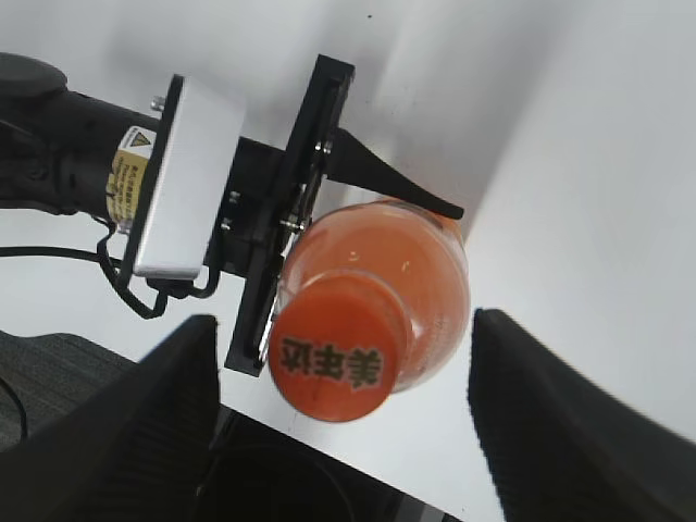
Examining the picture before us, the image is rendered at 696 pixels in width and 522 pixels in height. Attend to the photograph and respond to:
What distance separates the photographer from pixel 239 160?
23.8cm

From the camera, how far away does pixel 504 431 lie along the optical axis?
0.10 metres

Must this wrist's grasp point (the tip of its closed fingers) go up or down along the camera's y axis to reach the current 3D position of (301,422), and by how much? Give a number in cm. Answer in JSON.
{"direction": "down", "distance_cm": 10.1}

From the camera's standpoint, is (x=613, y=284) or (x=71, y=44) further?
(x=71, y=44)

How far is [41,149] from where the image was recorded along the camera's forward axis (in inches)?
9.38

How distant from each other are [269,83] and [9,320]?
11.09 inches

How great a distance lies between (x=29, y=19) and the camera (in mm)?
390

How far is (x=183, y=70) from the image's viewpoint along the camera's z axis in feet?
1.21

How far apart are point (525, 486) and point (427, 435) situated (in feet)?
0.92

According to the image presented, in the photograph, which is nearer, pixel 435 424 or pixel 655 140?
pixel 655 140

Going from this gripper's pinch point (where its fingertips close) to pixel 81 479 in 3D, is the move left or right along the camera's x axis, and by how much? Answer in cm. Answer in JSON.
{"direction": "left", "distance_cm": 3.1}

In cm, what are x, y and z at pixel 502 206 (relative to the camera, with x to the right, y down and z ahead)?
(9.4, -2.2, 33.1)

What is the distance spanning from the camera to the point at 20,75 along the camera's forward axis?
240mm

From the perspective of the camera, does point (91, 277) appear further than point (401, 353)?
Yes

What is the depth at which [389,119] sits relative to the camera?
0.34 m

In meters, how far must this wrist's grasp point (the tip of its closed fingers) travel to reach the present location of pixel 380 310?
0.02

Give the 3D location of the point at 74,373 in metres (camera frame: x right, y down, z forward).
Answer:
(-0.662, 0.315, 1.292)

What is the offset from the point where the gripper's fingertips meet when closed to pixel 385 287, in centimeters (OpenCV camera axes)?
(0.9, -1.5, 0.0)

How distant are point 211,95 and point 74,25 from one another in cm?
27.6

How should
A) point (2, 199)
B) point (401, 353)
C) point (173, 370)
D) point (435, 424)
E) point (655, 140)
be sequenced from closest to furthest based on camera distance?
point (173, 370), point (401, 353), point (2, 199), point (655, 140), point (435, 424)

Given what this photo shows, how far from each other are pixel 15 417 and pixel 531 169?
1507 mm

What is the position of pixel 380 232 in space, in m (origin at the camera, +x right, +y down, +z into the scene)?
(0.009, -0.003, 0.153)

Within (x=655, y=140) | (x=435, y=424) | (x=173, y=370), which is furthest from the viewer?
(x=435, y=424)

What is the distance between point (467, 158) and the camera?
332mm

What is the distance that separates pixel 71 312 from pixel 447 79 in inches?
12.69

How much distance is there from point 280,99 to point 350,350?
0.28 m

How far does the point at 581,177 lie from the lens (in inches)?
12.52
